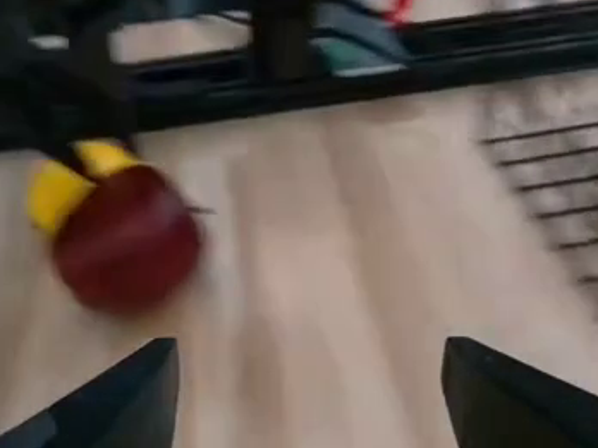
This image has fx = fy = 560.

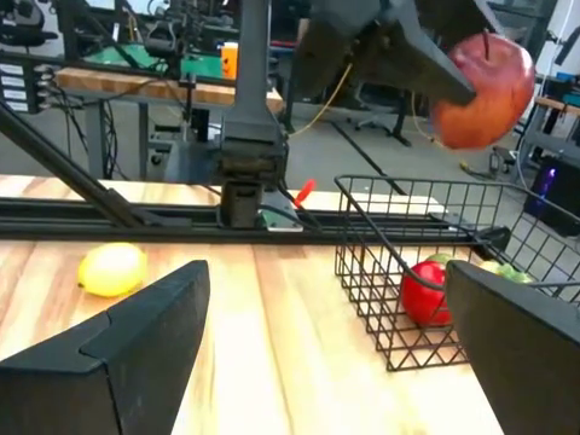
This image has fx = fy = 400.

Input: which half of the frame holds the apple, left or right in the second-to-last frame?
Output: left
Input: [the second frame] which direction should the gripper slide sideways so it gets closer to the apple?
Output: right
